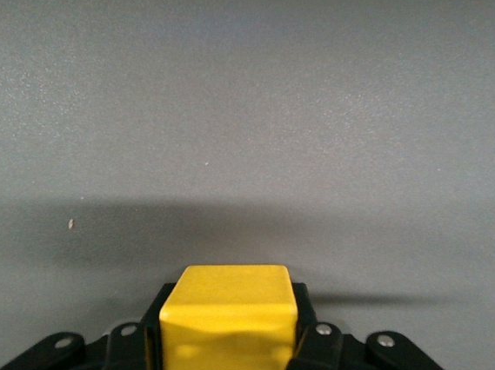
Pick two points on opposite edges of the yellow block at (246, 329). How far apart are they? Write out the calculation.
Physical size: about 4.6 cm
Edges: (161, 329), (294, 329)
Size in the image = 294 - 161 = 133 px
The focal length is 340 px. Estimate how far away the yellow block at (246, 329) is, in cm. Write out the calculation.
Depth = focal length * physical size / size in the image = 340 * 4.6 / 133 = 11.8 cm
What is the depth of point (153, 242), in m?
0.163
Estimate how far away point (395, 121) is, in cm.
16.0
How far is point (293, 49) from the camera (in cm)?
15.8
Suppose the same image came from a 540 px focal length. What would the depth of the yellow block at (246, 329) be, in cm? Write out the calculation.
Depth = focal length * physical size / size in the image = 540 * 4.6 / 133 = 18.7 cm
